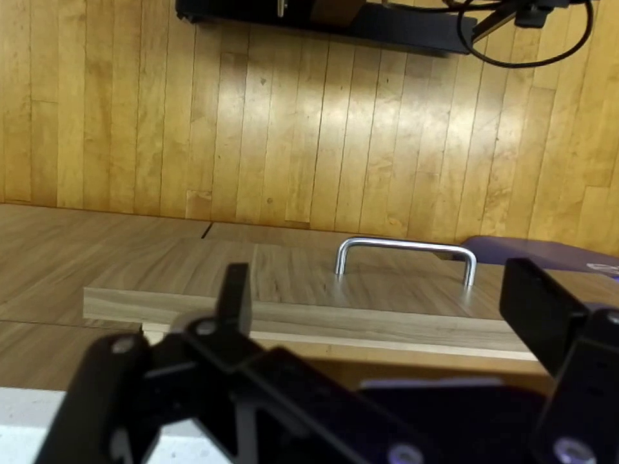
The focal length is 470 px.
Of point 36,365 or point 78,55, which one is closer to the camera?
point 36,365

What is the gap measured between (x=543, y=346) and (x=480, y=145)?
3.329 ft

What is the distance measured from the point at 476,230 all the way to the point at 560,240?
207mm

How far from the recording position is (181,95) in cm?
99.0

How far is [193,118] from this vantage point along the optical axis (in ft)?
3.27

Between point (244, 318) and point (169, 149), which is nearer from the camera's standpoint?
point (244, 318)

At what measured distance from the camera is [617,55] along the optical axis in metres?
1.08

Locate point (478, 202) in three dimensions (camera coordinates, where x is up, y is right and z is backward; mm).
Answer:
(68, 382, -1092)

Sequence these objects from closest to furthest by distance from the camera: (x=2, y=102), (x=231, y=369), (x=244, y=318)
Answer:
1. (x=231, y=369)
2. (x=244, y=318)
3. (x=2, y=102)

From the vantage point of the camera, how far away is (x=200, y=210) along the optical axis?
1019 millimetres

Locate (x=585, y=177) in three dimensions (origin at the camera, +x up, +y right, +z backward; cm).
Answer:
(12.5, 63.1, -111.6)

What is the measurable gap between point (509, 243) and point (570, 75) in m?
0.41

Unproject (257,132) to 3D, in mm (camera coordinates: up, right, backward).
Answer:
(215, -113, -1015)

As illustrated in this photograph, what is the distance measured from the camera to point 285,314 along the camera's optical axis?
0.967ft

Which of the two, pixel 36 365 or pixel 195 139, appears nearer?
pixel 36 365

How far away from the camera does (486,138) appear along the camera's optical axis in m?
1.08

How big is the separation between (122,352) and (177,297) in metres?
0.18

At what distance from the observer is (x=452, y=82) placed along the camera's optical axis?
1054 millimetres

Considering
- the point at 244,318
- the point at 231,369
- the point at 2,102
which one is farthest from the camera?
the point at 2,102

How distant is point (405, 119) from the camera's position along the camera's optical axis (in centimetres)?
105.1

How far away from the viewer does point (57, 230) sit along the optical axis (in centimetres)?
77.3

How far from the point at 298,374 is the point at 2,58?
1123mm

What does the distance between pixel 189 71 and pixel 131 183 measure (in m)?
0.27
